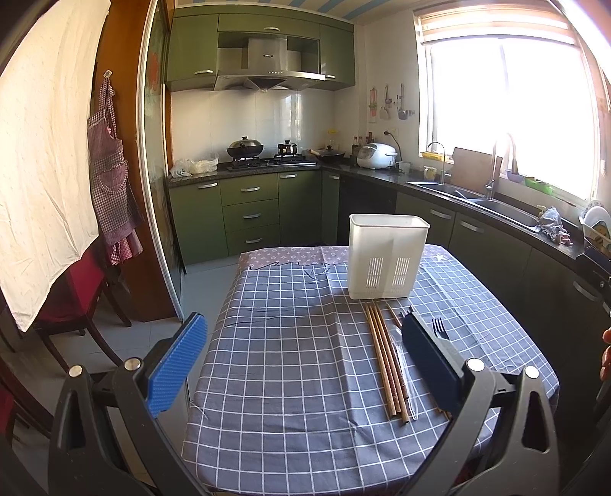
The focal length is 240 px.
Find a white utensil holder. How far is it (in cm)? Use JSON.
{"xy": [388, 255], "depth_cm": 40.0}
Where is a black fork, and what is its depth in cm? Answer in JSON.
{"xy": [438, 327], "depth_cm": 35.6}
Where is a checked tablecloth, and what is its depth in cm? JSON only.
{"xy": [286, 343], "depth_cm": 35.2}
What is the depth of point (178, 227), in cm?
164.3
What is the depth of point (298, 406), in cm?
25.0
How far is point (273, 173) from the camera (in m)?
1.779
